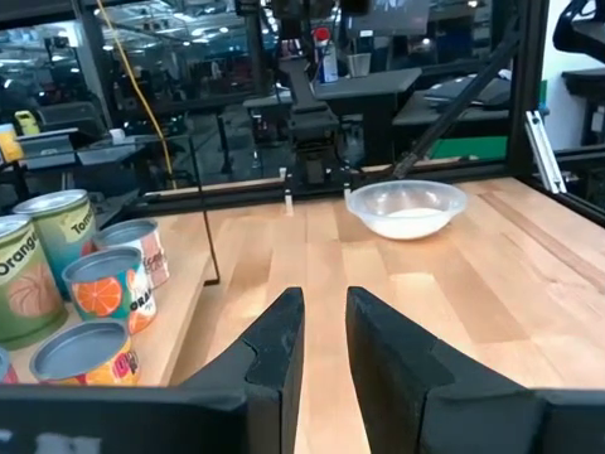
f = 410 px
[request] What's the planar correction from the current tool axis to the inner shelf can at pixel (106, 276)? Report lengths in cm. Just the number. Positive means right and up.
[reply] (-15.0, -8.6)
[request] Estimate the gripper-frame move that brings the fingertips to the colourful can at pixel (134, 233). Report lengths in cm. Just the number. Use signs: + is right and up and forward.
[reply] (-16.3, -8.7, 28.8)
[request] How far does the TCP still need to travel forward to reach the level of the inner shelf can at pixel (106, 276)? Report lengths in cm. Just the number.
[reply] 18.9
